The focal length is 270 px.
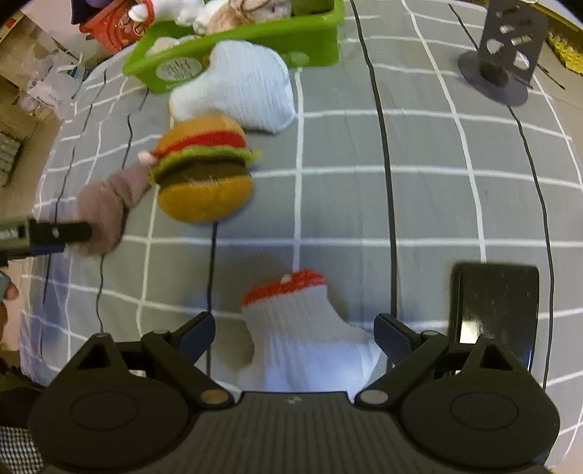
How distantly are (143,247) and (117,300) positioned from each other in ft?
0.202

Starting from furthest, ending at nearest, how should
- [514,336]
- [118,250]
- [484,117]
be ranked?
[118,250], [484,117], [514,336]

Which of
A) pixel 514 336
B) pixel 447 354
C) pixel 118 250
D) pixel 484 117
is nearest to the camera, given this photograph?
pixel 447 354

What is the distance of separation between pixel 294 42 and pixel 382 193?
16.4 cm

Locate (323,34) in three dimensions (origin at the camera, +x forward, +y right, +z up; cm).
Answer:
(18.1, 2.6, 19.4)

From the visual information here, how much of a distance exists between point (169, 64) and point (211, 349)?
0.291 meters

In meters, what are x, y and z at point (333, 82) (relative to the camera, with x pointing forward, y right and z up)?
(0.218, 0.037, 0.161)

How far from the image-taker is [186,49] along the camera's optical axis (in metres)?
0.194

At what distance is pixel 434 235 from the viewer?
0.176 m

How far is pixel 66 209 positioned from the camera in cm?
27.1

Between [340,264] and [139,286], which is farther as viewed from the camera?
[139,286]

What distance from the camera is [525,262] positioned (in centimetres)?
15.3

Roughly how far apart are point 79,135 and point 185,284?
342 millimetres

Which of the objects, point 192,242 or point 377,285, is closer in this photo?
point 377,285

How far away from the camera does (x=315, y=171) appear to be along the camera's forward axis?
0.680 ft

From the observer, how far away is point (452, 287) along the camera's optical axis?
0.167 meters

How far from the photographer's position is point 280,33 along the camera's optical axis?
18.1 centimetres

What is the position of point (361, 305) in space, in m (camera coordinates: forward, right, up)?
(0.181, 0.047, -0.036)

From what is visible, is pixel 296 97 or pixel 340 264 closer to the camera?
pixel 340 264

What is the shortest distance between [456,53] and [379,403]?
329 mm

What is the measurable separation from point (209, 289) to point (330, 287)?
95 mm

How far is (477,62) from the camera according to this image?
187 millimetres

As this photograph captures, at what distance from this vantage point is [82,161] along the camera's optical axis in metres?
0.283
